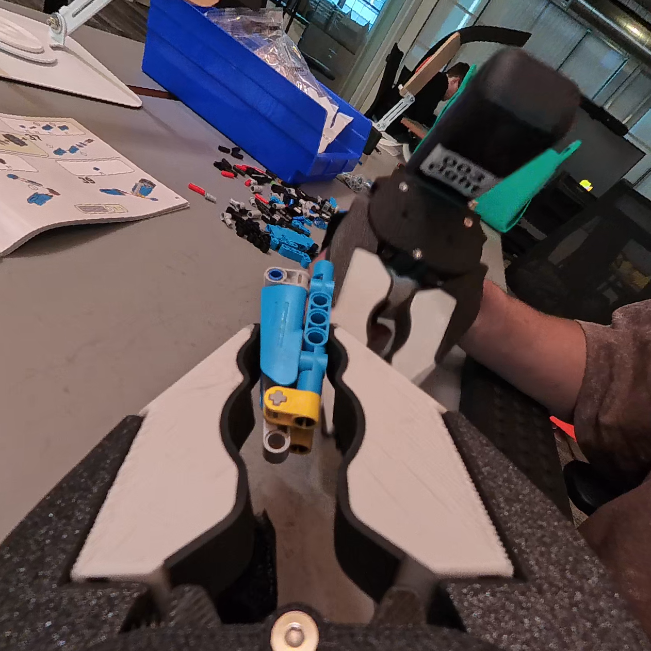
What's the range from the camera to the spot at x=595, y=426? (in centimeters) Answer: ~38.1 cm
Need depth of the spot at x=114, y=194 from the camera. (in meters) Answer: ~0.320 m
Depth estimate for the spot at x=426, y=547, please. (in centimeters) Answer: ~6.4 cm
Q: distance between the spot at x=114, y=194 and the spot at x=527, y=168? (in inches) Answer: ~53.3 in
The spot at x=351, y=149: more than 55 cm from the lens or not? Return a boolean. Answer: True
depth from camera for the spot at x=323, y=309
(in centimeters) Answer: ~13.3 cm
